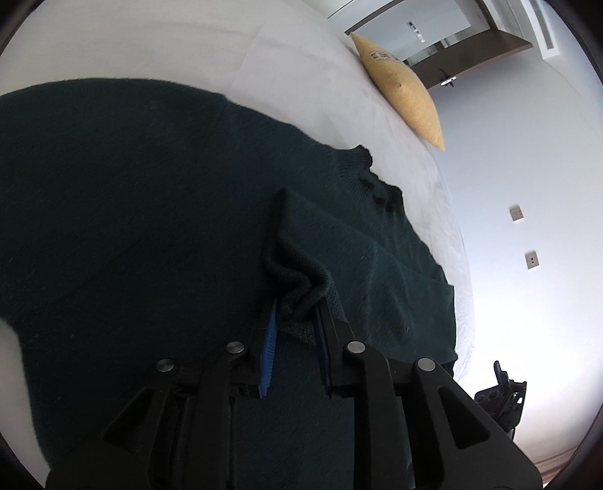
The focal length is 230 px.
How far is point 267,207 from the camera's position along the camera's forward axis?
0.153 m

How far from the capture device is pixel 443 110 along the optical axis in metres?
1.762

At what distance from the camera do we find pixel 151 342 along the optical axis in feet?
0.287

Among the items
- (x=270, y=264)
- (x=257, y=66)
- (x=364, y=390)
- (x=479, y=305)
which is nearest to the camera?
(x=364, y=390)

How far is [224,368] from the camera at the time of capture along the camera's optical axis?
0.066 metres

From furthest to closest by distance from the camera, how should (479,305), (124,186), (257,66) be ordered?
(479,305) > (257,66) > (124,186)

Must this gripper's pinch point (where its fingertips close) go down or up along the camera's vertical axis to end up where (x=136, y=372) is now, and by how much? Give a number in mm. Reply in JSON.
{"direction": "down", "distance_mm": 25}

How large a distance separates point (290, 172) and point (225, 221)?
0.248ft

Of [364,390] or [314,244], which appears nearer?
[364,390]

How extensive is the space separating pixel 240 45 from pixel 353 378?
0.349 m

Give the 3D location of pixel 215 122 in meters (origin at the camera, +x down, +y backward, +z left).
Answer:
(-0.085, -0.143, 0.054)

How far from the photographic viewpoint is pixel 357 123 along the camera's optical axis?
0.341m

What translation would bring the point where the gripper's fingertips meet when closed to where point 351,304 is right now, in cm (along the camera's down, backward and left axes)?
(1.4, -4.5, -4.7)

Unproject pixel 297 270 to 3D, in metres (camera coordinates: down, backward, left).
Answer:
(0.016, -0.138, -0.003)

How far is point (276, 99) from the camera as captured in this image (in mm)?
220

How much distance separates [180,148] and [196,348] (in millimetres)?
113

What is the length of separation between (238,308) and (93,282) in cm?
7.7

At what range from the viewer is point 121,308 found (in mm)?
84

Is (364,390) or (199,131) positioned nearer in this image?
(364,390)

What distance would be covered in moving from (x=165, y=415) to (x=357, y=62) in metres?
0.905

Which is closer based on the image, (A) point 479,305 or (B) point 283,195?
(B) point 283,195

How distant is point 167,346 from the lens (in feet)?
0.298

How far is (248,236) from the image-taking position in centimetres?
13.6

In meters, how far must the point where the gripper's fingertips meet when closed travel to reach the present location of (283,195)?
0.078

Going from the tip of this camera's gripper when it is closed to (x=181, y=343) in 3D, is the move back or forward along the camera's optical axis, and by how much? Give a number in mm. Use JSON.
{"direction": "back", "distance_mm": 35}

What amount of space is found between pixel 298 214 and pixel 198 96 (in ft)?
0.385

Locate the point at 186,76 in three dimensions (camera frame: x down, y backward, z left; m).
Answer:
(-0.148, -0.152, 0.094)
